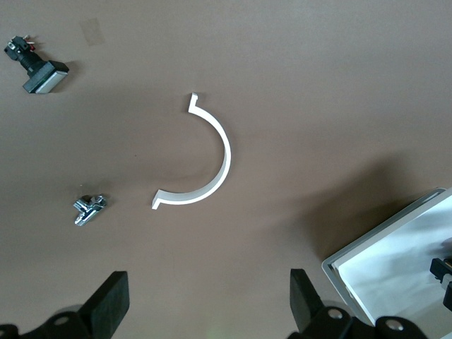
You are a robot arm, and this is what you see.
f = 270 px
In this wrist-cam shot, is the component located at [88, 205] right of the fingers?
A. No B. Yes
A
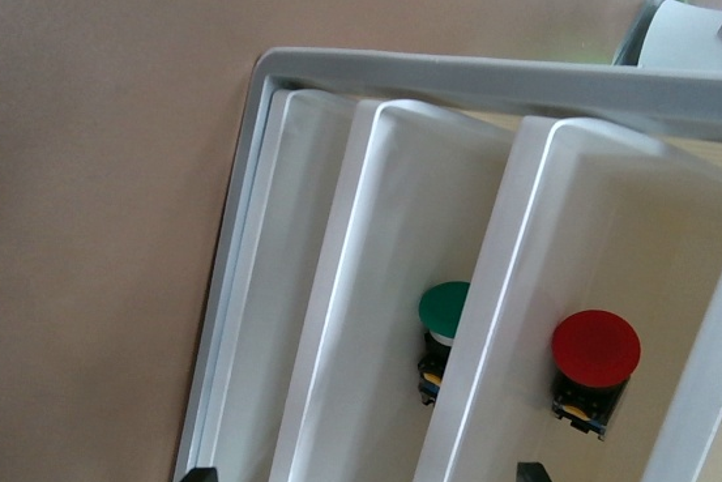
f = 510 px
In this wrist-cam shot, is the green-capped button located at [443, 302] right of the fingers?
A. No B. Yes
B
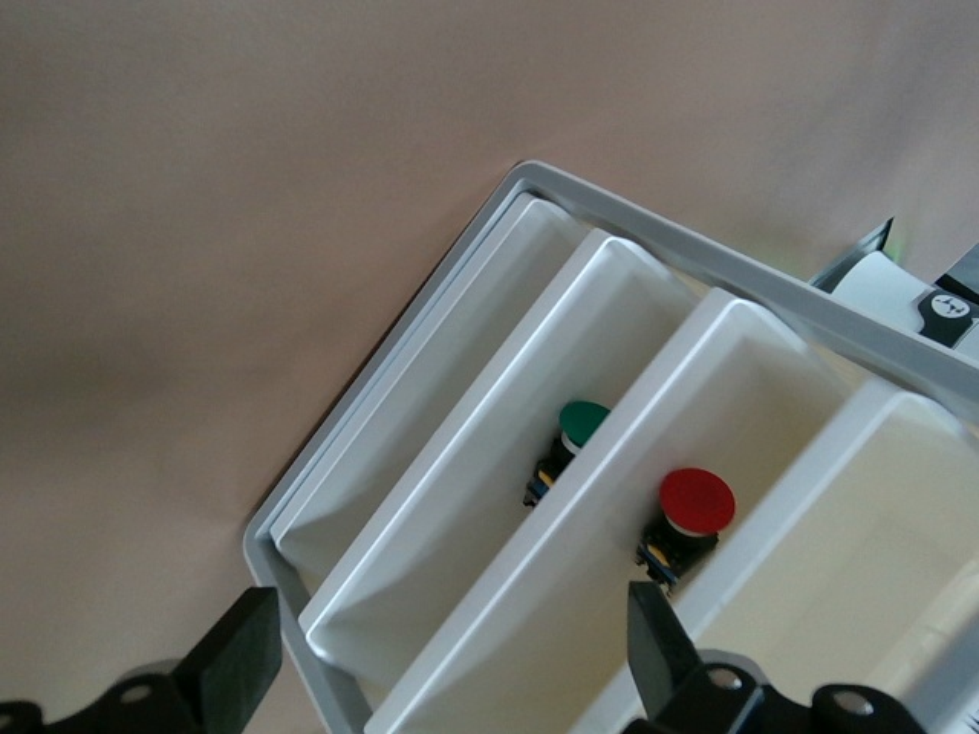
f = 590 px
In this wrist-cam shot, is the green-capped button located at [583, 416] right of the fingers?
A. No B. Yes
B
